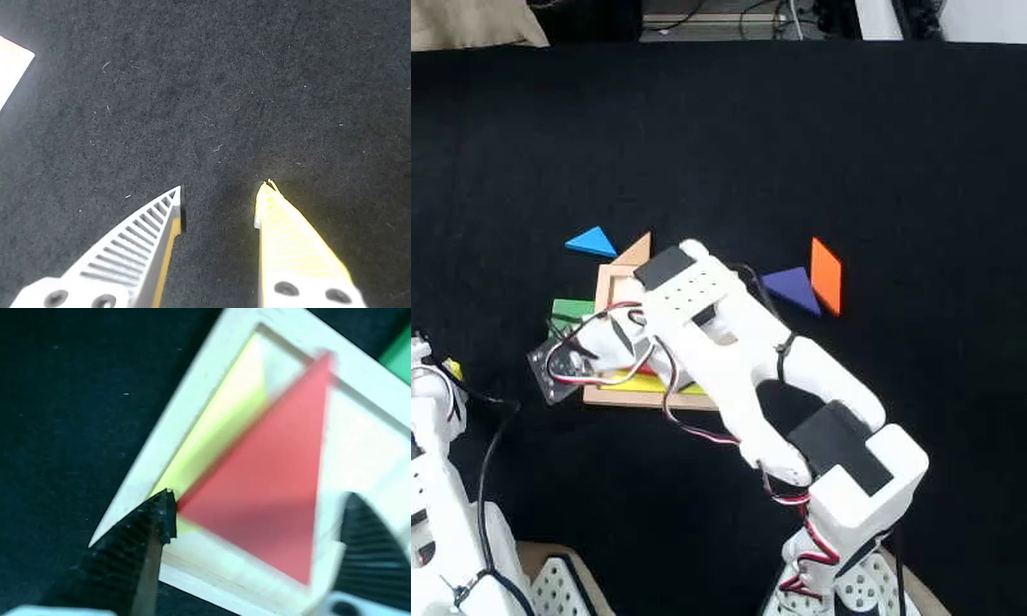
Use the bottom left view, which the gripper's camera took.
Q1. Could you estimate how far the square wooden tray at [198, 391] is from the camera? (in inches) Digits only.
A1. 4.5

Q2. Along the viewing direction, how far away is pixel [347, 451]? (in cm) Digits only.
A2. 13.3

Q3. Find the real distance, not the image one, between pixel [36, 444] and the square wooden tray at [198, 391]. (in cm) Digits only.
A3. 6.6

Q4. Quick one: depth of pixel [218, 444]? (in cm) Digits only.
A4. 12.6

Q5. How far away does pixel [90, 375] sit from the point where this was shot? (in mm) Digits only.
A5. 119

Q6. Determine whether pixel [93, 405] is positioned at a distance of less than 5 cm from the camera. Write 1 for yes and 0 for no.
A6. 0

